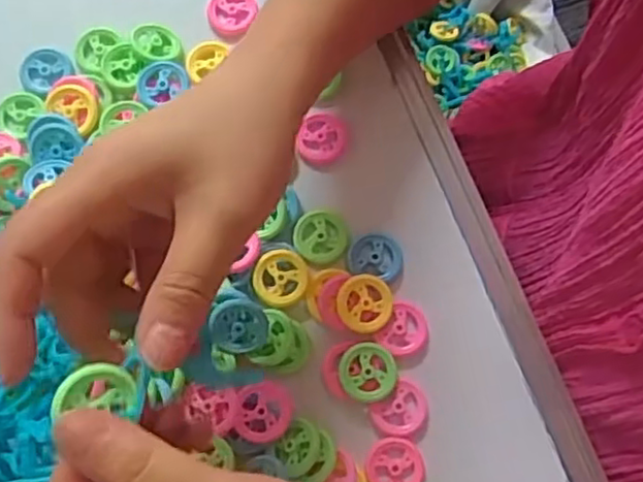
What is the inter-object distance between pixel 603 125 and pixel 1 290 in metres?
0.302

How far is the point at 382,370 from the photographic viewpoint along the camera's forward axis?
36.7cm

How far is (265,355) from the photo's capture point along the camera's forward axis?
36.6 cm

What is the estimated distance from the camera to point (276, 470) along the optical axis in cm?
34.8

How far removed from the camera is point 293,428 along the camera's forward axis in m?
0.357

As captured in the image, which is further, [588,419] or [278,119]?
[588,419]

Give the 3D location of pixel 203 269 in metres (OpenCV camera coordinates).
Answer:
(-0.041, 0.010, 0.248)

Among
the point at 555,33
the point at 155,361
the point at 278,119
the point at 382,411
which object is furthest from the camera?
the point at 555,33

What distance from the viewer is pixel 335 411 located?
1.198 feet

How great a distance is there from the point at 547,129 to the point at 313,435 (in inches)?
9.19

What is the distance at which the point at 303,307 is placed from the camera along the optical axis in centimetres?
38.1

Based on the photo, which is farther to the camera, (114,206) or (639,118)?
(639,118)

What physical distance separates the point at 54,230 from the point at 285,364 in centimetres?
16.2

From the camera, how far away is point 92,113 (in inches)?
15.39

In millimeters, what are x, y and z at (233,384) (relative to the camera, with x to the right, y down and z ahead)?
(-44, 73, 360)

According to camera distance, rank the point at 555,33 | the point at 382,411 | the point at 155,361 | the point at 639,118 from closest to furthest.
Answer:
the point at 155,361 → the point at 639,118 → the point at 382,411 → the point at 555,33

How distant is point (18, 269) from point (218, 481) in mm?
97

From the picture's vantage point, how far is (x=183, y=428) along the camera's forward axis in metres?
0.266

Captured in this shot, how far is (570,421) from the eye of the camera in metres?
0.371

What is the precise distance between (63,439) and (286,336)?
0.512 ft

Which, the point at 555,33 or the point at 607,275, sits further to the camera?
the point at 555,33

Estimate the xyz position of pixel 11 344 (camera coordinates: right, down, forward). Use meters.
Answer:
(-0.103, 0.034, 0.236)
